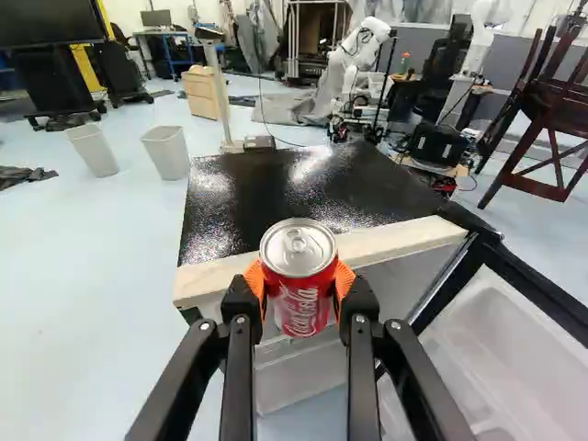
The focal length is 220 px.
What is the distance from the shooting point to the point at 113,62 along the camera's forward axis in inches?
129.75

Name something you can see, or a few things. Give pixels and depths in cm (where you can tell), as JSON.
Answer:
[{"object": "dark wooden chair", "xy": [551, 120]}, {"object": "upright red can", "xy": [299, 308], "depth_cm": 16.9}]

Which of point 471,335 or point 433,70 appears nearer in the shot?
point 471,335

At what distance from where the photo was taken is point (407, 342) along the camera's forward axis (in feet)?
0.367

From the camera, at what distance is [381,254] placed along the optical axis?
0.311 metres

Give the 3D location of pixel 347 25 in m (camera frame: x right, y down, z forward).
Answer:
(0.816, -3.637, 3.850)

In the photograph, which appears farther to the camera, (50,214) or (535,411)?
(50,214)

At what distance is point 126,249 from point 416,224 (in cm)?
158.3

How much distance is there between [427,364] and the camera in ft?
0.331

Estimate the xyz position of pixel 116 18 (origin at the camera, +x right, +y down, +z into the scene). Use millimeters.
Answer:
(-4120, -4669, 4629)

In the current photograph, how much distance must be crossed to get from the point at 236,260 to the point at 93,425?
0.961 meters

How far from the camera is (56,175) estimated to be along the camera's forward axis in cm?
192.9

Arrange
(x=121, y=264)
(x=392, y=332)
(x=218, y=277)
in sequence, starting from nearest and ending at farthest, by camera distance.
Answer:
(x=392, y=332) → (x=218, y=277) → (x=121, y=264)

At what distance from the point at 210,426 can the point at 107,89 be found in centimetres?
510.2

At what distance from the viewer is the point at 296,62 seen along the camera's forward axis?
4.830 m

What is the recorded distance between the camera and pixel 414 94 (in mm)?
2308

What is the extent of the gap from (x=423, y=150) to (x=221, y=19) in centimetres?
840.5

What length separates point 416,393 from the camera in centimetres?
9.1
